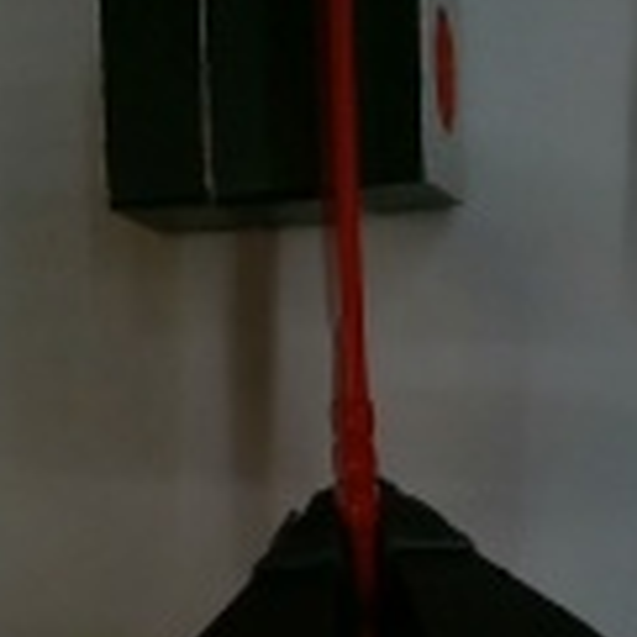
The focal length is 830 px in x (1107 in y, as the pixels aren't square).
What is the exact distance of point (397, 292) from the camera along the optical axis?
7.56 inches

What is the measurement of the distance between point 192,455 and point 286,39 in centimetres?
7.8

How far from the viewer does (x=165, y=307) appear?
19.7 cm

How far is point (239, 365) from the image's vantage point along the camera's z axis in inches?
7.69

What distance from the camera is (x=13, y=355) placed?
0.201m

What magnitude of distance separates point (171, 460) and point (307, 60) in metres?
0.081

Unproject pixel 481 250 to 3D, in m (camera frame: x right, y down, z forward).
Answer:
(0.037, -0.011, 0.190)

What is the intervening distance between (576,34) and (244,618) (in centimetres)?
13.6

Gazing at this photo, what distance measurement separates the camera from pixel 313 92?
15.5cm

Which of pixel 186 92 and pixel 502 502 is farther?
pixel 502 502

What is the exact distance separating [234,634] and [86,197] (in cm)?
12.6

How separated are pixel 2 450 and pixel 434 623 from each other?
0.467 feet

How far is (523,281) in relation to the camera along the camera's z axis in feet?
0.620

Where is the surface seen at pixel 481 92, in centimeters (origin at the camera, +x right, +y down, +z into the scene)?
(3.7, -3.8, 19.1)

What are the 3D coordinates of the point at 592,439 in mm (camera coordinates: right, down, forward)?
(63, 21, 187)

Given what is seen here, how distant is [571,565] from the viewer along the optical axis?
18.6 cm

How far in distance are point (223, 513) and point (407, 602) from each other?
0.103m

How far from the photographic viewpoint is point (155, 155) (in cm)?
15.8

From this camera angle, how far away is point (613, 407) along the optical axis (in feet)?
0.611

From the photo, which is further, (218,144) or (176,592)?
(176,592)
